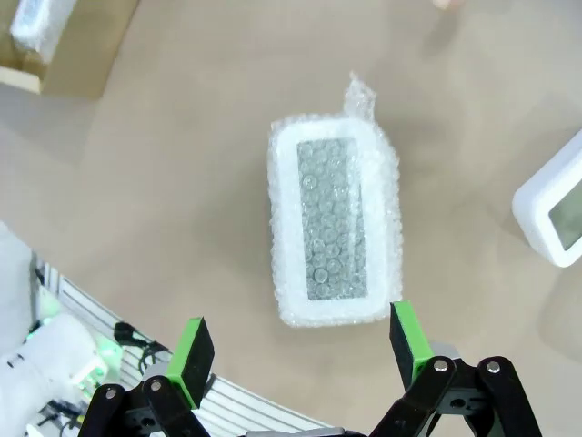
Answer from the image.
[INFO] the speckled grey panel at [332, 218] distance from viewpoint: 21.7 cm
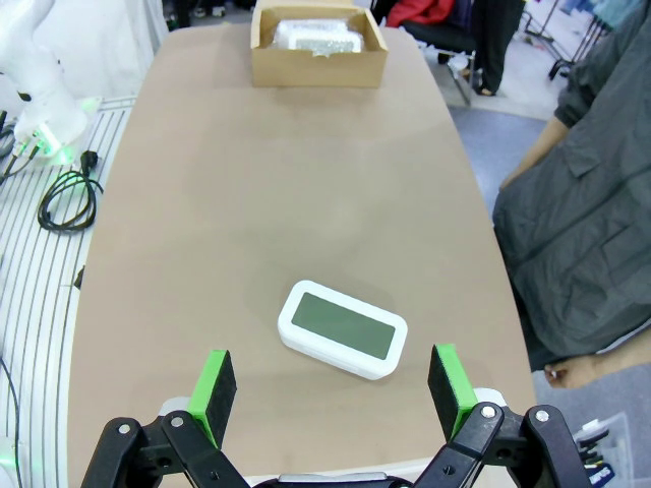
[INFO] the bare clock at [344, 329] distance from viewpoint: 39.0 cm
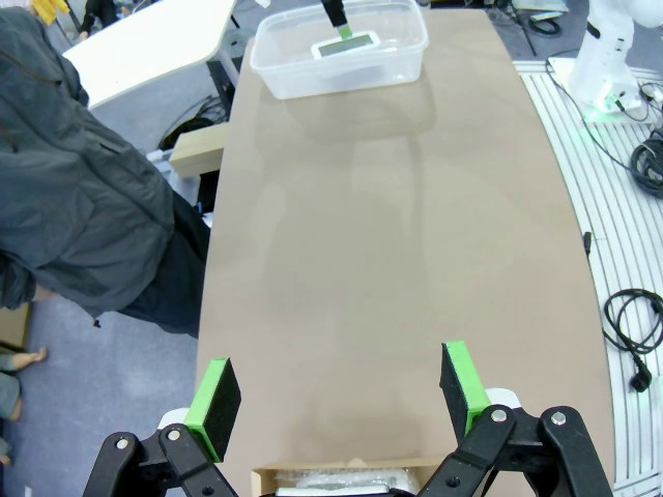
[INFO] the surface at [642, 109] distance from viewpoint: 68.5 cm
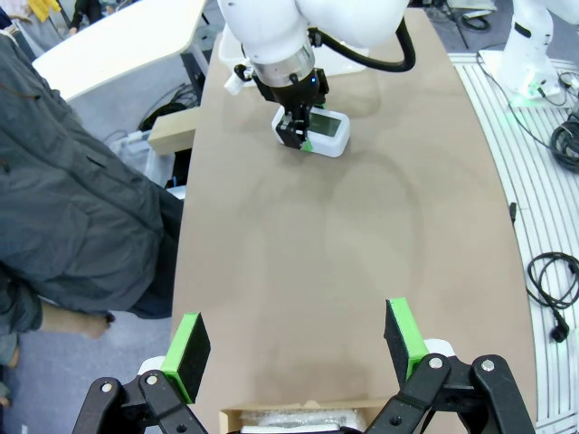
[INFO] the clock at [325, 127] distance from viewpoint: 56.6 cm
